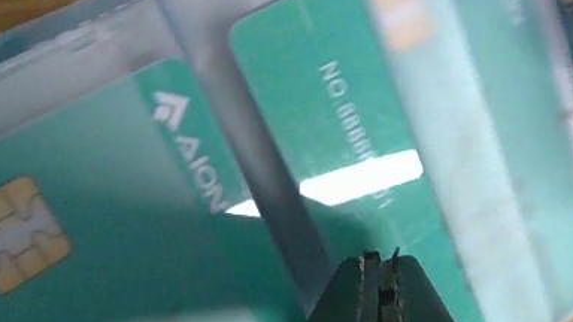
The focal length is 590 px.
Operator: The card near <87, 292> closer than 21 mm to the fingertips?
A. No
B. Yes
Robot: A. No
